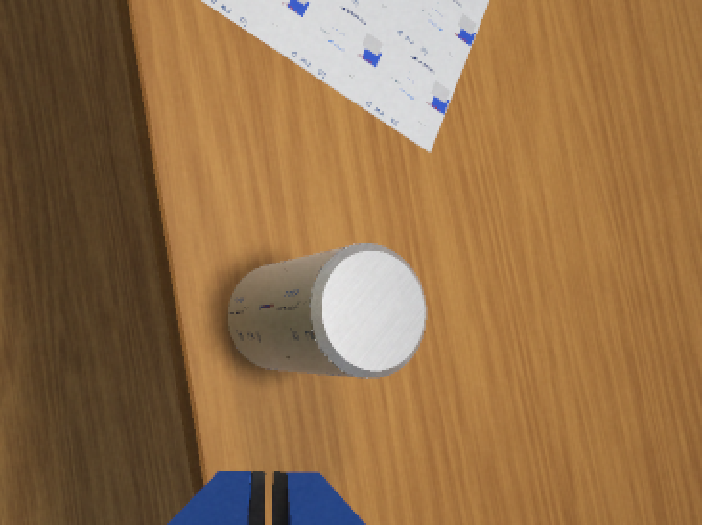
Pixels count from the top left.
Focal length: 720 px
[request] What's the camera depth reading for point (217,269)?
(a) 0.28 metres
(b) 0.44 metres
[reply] b
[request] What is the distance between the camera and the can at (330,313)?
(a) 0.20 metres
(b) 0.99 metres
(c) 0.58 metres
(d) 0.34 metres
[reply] d
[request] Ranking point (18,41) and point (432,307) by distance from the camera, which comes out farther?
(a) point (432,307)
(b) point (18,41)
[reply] b
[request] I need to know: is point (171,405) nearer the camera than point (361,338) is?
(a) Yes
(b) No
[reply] b
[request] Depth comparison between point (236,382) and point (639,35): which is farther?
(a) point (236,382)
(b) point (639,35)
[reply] b
